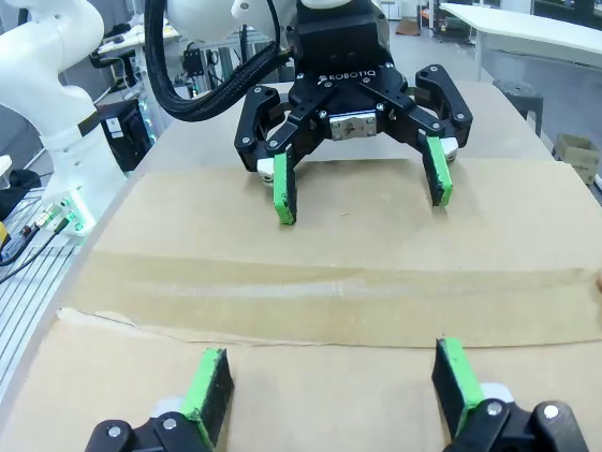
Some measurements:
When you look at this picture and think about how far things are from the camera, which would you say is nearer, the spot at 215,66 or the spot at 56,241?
spot at 56,241

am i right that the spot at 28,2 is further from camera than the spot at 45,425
Yes

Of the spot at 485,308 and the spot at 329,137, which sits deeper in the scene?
spot at 329,137

